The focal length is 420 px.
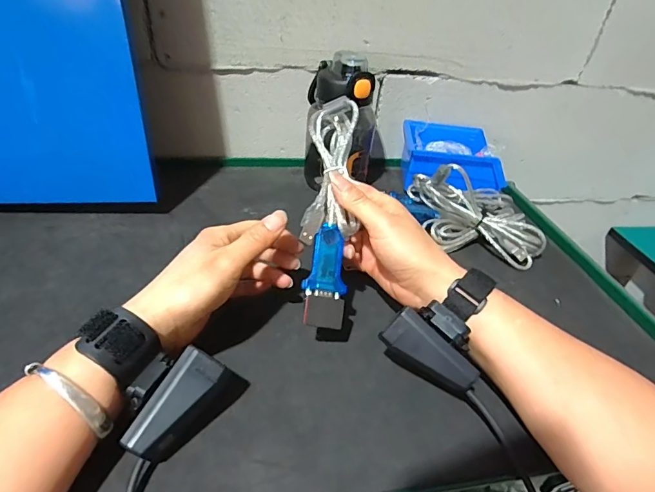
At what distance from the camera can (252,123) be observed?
1.933 ft

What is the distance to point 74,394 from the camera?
237mm

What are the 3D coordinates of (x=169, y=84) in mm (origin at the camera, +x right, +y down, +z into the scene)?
(-205, -209, 539)

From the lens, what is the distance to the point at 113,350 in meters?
0.245

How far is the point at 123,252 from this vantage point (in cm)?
44.1

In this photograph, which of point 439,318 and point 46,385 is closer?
point 46,385

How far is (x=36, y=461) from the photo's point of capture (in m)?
0.212

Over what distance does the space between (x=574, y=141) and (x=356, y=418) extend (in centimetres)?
65.4

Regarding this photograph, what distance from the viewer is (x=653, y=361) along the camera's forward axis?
0.382m

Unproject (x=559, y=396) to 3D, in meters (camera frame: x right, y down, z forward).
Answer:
(0.155, 0.100, 0.278)

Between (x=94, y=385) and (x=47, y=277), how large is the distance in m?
0.212

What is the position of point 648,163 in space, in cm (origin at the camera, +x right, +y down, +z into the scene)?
(59.9, -15.3, 77.4)

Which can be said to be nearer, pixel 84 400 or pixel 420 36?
pixel 84 400

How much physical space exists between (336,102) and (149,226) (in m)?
0.255

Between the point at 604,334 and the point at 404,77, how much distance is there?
40.7cm

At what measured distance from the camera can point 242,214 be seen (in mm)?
517

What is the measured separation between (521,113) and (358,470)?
1.962 ft

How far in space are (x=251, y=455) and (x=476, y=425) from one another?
0.540 ft

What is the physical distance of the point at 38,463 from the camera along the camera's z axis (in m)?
0.213

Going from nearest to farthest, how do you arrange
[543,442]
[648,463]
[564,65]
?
[648,463], [543,442], [564,65]

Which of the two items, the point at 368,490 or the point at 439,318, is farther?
the point at 439,318

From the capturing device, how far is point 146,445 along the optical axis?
0.812 feet

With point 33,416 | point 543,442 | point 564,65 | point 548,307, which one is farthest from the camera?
point 564,65
